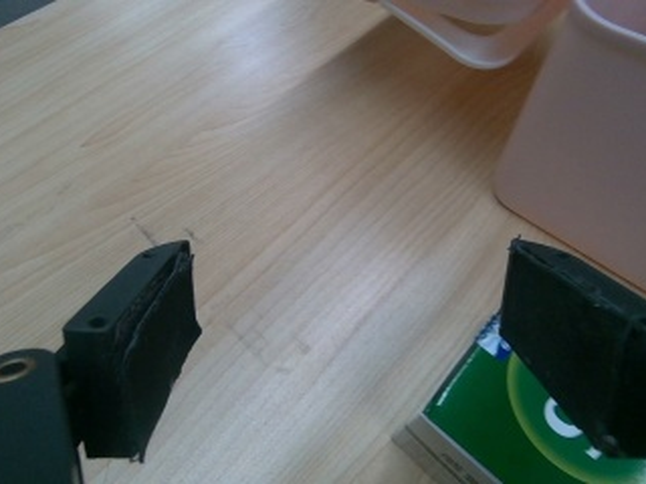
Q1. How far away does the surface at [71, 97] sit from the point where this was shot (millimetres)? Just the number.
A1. 325

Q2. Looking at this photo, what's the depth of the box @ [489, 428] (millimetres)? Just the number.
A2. 143

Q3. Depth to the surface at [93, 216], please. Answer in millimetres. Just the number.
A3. 272

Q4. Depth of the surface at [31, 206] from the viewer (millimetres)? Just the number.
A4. 275

